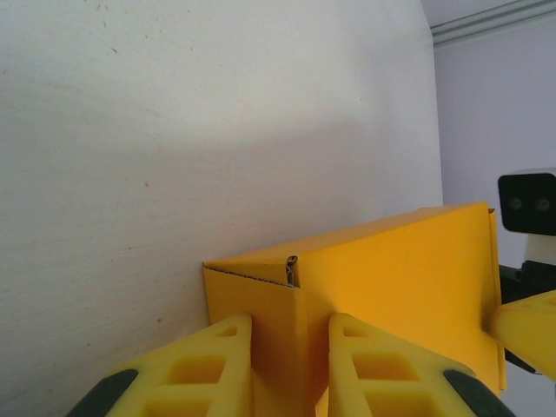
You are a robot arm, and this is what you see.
How far off is the spot at (267, 294) from whoever took this picture? Report lengths in mm. about 88 millimeters
In this photo, does the spot at (309, 387) lie less than 50 millimeters from the point the shot was taken from? Write 1 for yes and 0 for no. 0
If you measured straight from the spot at (267, 294) to the spot at (309, 387) with a ruler, what would you get? Report lengths in mm. about 24 millimeters
Is the spot at (376, 267) more in the foreground than the spot at (44, 245)? Write 1 for yes and 0 for no. 0
